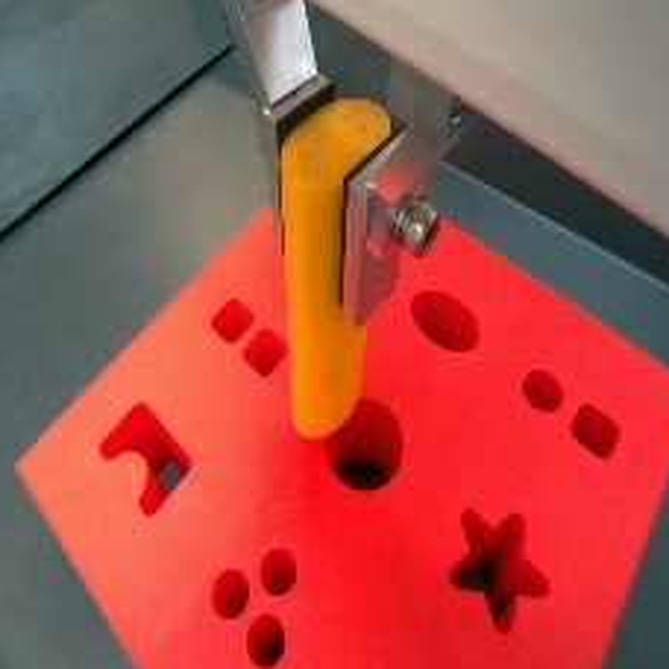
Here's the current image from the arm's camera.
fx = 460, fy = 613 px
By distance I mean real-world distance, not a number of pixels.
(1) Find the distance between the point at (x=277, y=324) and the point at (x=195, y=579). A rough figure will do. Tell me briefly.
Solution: Somewhere around 10 cm.
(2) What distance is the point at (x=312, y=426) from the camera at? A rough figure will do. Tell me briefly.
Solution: Depth: 19 cm.
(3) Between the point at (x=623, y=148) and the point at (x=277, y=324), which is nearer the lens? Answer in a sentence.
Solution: The point at (x=623, y=148) is nearer.
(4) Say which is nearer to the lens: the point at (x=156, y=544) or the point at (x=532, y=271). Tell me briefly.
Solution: The point at (x=156, y=544), I think.
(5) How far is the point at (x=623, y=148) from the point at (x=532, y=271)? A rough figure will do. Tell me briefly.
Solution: About 28 cm.
